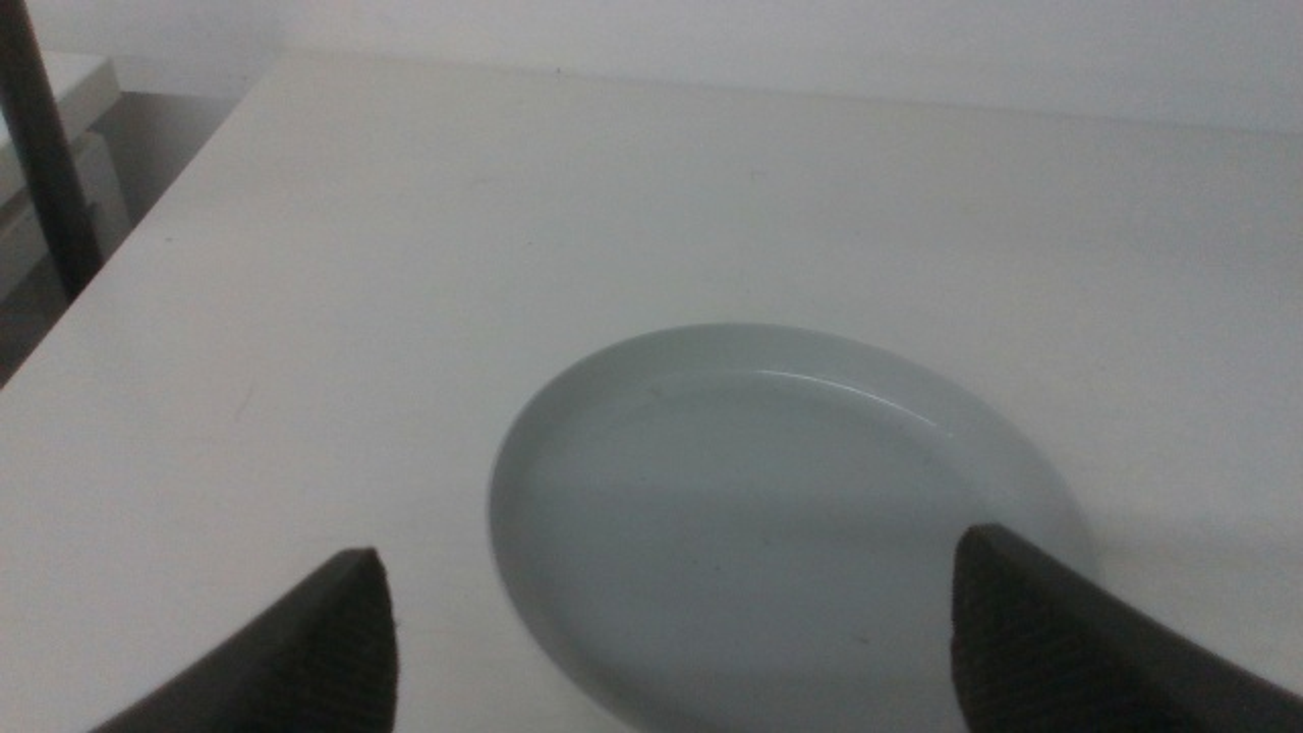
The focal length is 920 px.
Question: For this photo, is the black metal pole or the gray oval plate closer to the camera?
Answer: gray oval plate

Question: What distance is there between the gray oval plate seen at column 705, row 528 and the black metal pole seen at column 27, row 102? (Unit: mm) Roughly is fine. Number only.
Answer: 312

